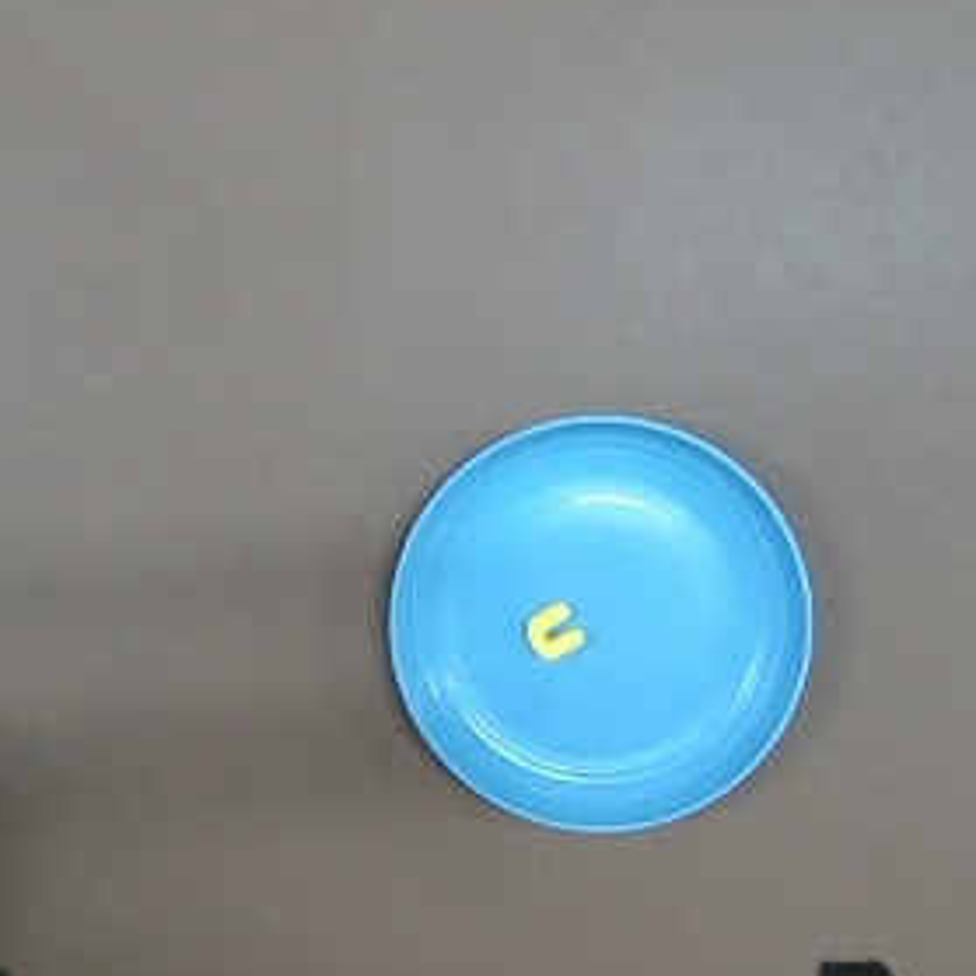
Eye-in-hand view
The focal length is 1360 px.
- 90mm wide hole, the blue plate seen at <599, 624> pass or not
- nope
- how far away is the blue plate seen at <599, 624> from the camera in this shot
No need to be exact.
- approx. 652mm
